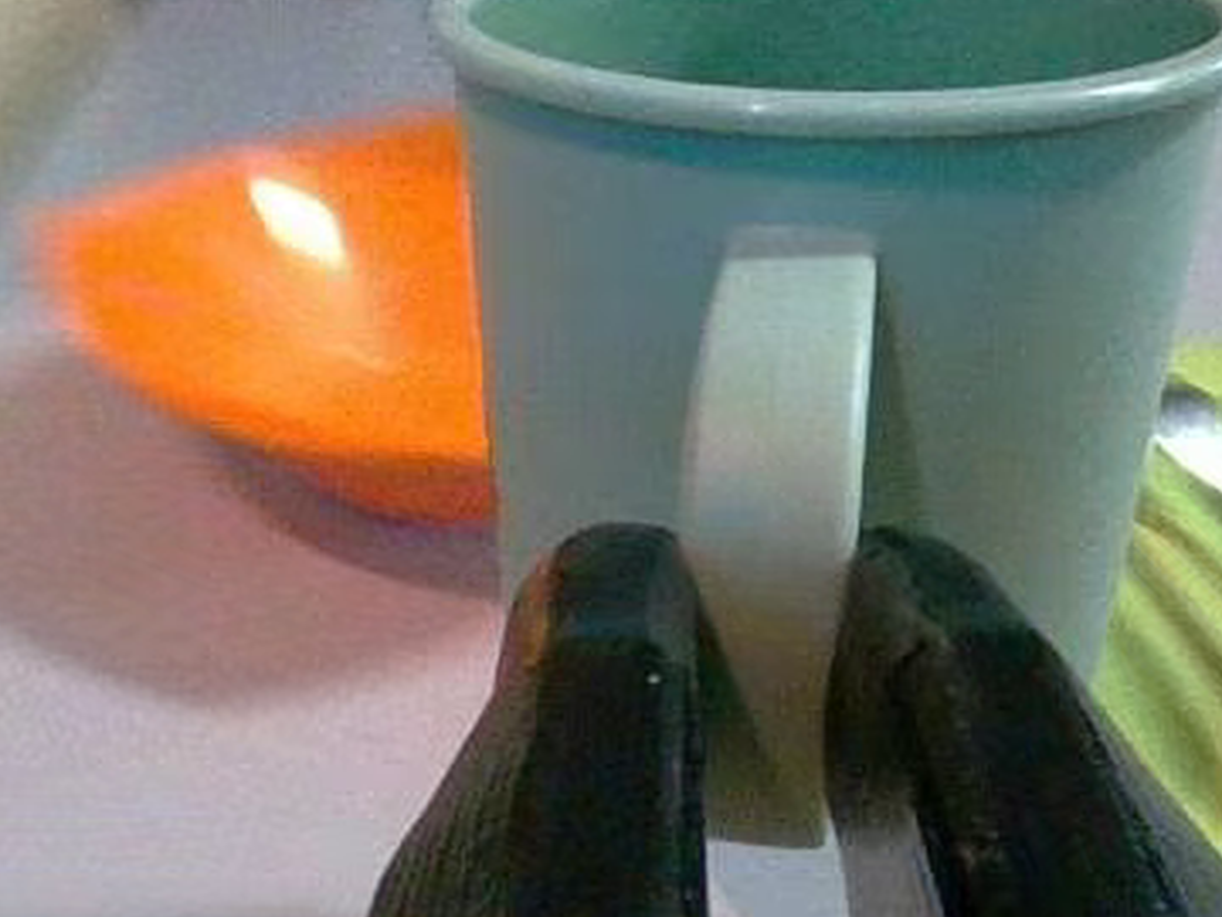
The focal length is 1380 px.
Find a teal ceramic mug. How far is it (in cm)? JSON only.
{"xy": [921, 144], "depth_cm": 10.7}
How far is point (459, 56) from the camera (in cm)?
12.6
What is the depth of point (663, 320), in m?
0.118
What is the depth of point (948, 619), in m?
0.078
